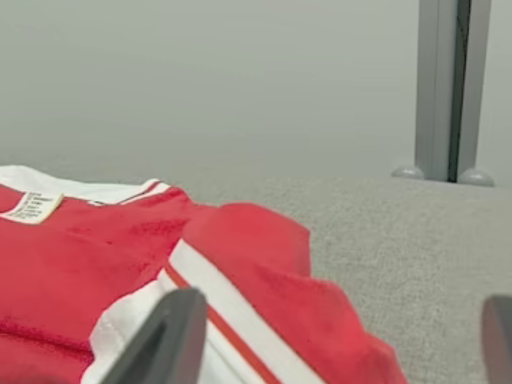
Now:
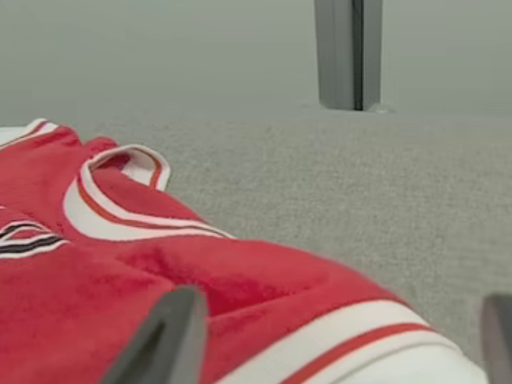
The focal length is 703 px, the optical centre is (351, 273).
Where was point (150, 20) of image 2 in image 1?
[257, 83]
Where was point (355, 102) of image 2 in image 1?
[450, 168]
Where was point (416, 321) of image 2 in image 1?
out of view
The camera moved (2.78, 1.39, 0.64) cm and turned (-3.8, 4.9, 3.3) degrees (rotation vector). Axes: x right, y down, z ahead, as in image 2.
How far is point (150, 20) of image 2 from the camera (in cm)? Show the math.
In image 1: (257, 83)
Lens distortion: small
Without the rotation = (257, 83) rotated by (3.8, -4.9, -3.3) degrees = (180, 36)
Parallax in x = 180 - 150 = 30 px
Pixels from centre = 180 - 351 = -171 px
Depth = (focal length × move right - pixels from centre × move ahead) / parallax = (703 × 2.78 - (-171) × 0.64) / 30 = (1954.34 - (-109.44)) / 30 = 2063.78 / 30 = 68.8 cm
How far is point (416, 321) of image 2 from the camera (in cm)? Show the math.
In image 1: out of view, so can't triangulate
Depth by eye ≈ 18.7 cm
